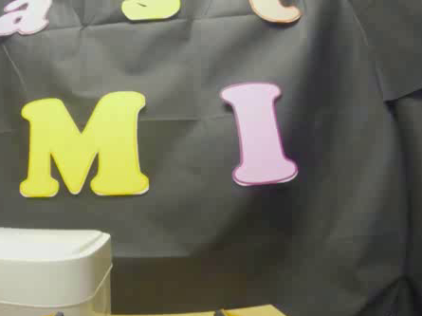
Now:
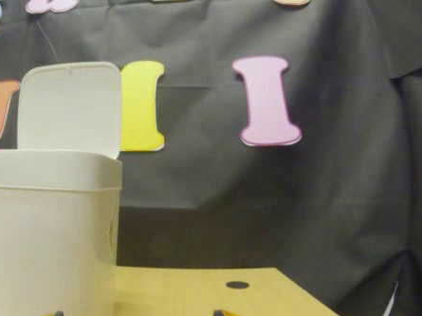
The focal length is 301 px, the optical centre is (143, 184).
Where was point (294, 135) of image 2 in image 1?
[290, 171]
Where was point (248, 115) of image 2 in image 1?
[240, 151]
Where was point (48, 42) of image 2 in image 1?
[16, 69]
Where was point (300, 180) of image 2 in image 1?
[294, 216]
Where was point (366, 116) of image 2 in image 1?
[361, 143]
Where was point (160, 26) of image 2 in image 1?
[139, 49]
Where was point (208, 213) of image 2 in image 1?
[200, 258]
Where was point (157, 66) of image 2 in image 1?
[138, 98]
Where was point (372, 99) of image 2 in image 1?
[367, 124]
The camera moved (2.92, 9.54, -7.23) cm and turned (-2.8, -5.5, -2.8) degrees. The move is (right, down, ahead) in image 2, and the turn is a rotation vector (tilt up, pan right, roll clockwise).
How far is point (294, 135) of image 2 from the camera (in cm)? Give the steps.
Same point in image 1: (290, 171)
Lens distortion: too large to triangulate
Depth by eye ≈ 73.2 cm
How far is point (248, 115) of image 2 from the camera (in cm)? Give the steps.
Same point in image 1: (240, 151)
Lens distortion: too large to triangulate
Depth by eye ≈ 76.6 cm
